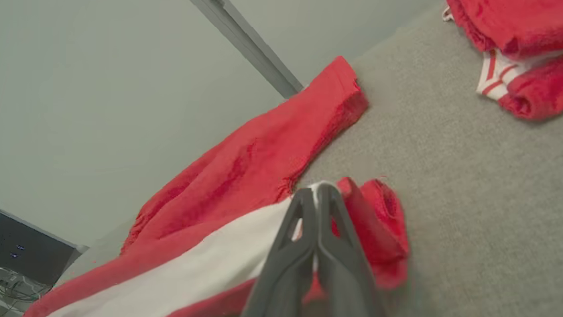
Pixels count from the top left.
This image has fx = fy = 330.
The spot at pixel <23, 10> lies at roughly 27 in from the camera.
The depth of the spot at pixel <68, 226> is 45 in.
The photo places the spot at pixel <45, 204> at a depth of 42 in.
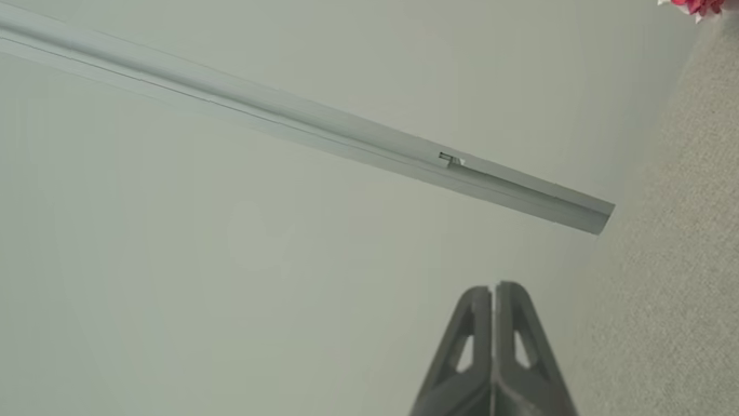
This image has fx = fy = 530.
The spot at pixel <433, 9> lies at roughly 26 in from the camera.
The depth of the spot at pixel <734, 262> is 9 in.
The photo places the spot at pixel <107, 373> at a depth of 39 in.
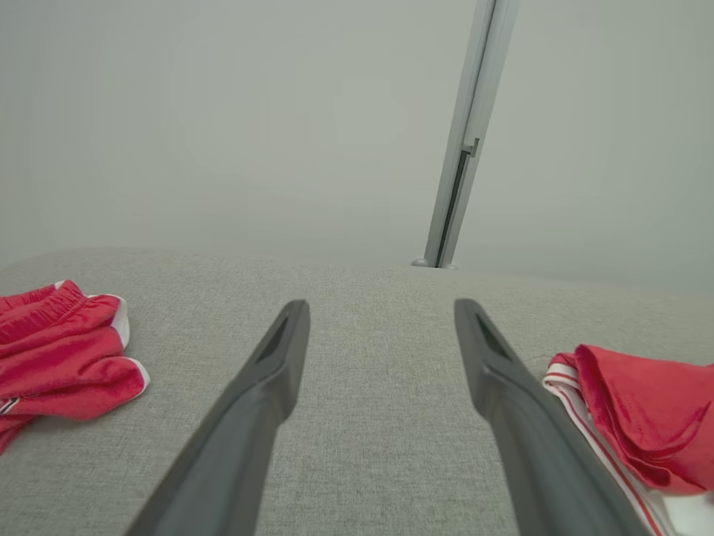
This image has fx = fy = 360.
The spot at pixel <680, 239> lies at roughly 30 in from the camera.
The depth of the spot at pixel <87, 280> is 15 in.
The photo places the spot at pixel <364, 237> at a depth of 31 in.
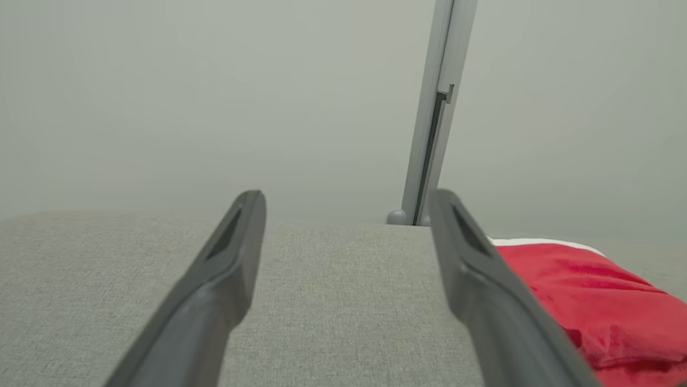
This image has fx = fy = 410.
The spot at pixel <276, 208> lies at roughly 32 in from the camera.
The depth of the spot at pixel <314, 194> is 32 in.
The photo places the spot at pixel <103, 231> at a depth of 17 in.
